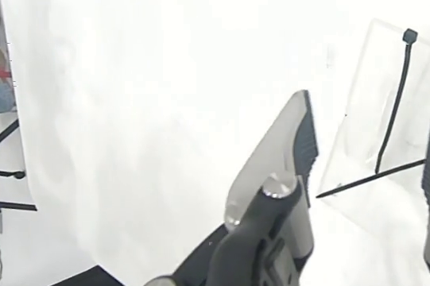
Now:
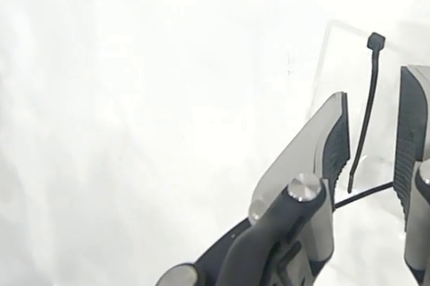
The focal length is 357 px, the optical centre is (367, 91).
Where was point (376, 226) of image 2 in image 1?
[401, 205]
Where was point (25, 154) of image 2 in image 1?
[79, 137]
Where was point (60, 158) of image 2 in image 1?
[113, 141]
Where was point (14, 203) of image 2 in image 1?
[65, 183]
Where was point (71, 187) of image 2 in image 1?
[121, 169]
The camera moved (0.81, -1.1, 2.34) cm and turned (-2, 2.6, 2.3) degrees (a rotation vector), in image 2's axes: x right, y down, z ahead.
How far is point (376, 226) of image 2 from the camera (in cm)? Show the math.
Match in image 1: (401, 205)
Lens distortion: small
With the camera's turn undone = (401, 205) rotated by (2, -2.6, -2.3) degrees = (389, 190)
Disparity in y = 190 - 226 = -36 px
Pixels from centre = 190 - 91 = 99 px
Depth = (focal length * move down - pixels from centre * move ahead) / disparity = (357 * (-1.1) - 99 * 2.34) / (-36) = (-392.7 - 231.66) / (-36) = -624.36 / (-36) = 17.3 cm
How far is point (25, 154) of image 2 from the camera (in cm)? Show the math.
Match in image 1: (79, 137)
Lens distortion: small
With the camera's turn undone = (79, 137) rotated by (2, -2.6, -2.3) degrees = (55, 138)
Disparity in x = 55 - 25 = 30 px
Pixels from centre = 55 - 367 = -312 px
Depth = (focal length * move right - pixels from centre * move ahead) / disparity = (357 * 0.81 - (-312) * 2.34) / 30 = (289.17 - (-730.08)) / 30 = 1019.25 / 30 = 34.0 cm
